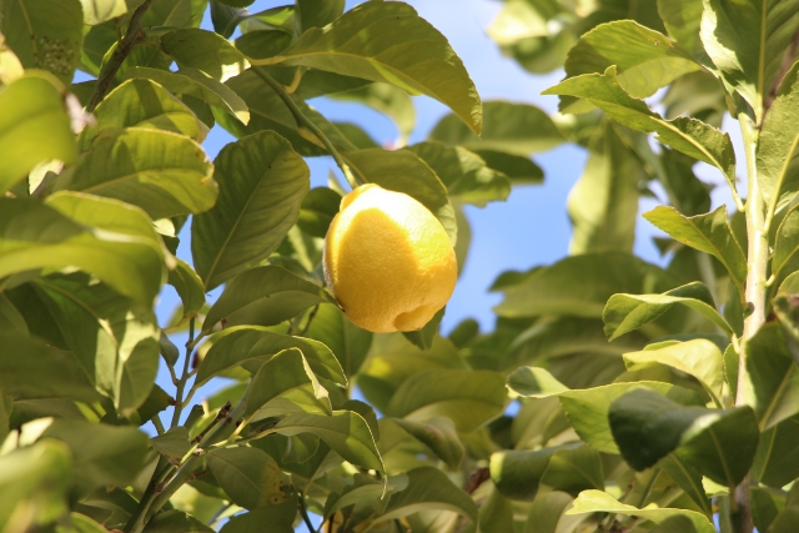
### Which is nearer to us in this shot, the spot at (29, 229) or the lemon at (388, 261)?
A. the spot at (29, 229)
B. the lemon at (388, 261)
A. the spot at (29, 229)

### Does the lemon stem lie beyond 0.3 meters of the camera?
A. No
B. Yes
B. Yes

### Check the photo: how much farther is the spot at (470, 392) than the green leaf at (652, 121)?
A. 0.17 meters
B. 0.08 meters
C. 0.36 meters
A. 0.17 meters

